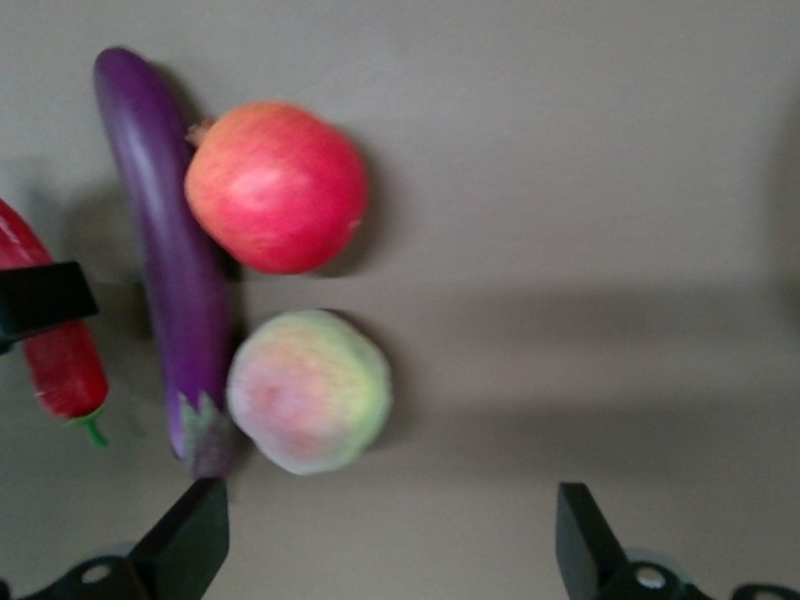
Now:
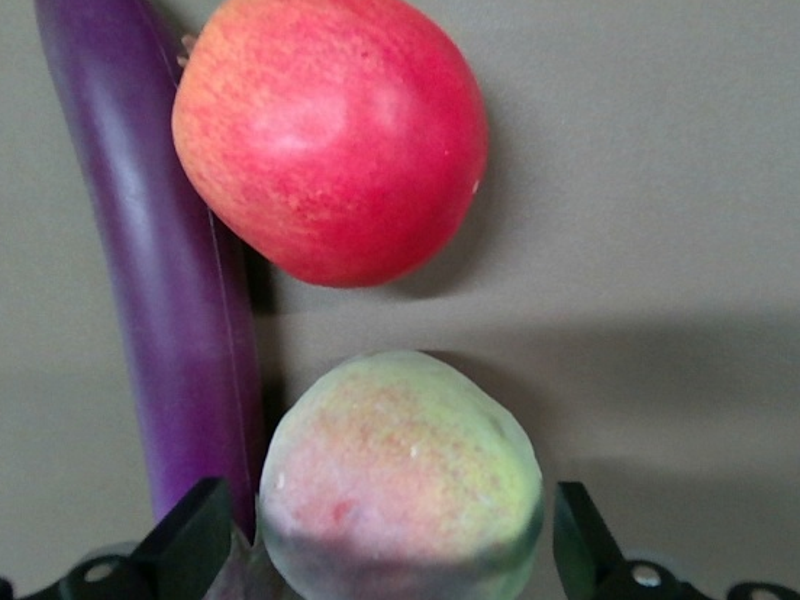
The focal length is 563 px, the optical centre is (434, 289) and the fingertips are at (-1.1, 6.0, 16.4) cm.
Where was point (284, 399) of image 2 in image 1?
[244, 332]
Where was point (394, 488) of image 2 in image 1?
[299, 381]
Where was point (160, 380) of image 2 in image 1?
[171, 320]
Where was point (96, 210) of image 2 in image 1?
[136, 218]
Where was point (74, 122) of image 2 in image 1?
[123, 166]
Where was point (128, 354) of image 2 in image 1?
[153, 304]
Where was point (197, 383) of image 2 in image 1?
[193, 322]
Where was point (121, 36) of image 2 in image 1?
[150, 116]
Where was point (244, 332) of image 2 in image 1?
[221, 293]
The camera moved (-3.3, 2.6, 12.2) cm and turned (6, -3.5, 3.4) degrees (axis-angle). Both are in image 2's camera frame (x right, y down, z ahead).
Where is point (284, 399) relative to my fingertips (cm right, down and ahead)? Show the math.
Match in image 1: (244, 332)
Lens distortion: small
Corrected for the turn = (244, 332) rotated by (-6, 3.5, -3.4) degrees = (284, 401)
Shift in y = 401 - 399 = 2 px, too small to triangulate
Depth ≈ 19.5 cm
Right of the camera = (x - centre x) × depth / focal length = (284 - 434) × 19.5 / 563 = -5.2 cm
Down from the camera = (y - centre y) × depth / focal length = (399 - 289) × 19.5 / 563 = 3.8 cm
Offset = (right, down, depth) - fingertips = (-5.2, 3.8, 19.5) - (-1.1, 6.0, 16.4) = (-4.1, -2.2, 3.1) cm
Between the fingers? no
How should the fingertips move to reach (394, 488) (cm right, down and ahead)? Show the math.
Match in image 1: (299, 381)
Lens distortion: small
Corrected for the turn = (299, 381) rotated by (-6, 3.5, -3.4) degrees = (340, 448)
Shift in x = 340 - 394 = -54 px
Pixels from centre = 340 - 434 = -94 px
Depth = (focal length × move right - pixels from centre × move ahead) / shift = (563 × (-3.3) - (-94) × 12.2) / (-54) = (-1857.9 - (-1146.8)) / (-54) = -711.1 / (-54) = 13.2 cm
Right of the camera = (x - centre x) × depth / focal length = (394 - 434) × 13.2 / 563 = -0.9 cm
Down from the camera = (y - centre y) × depth / focal length = (488 - 289) × 13.2 / 563 = 4.7 cm
Offset = (right, down, depth) - fingertips = (-0.9, 4.7, 13.2) - (-1.1, 6.0, 16.4) = (0.2, -1.3, -3.2) cm
Between the fingers? maybe
